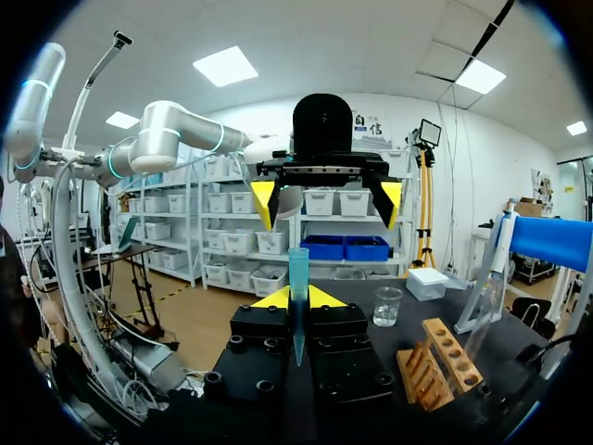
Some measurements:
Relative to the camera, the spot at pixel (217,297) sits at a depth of 196 cm.
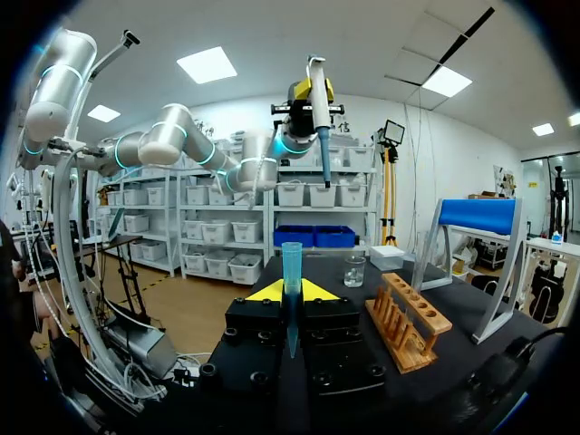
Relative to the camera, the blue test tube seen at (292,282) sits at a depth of 11 cm.
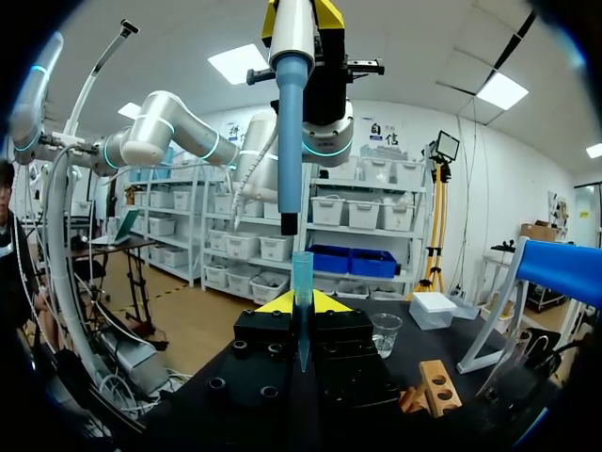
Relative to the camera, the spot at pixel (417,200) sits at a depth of 190 cm.
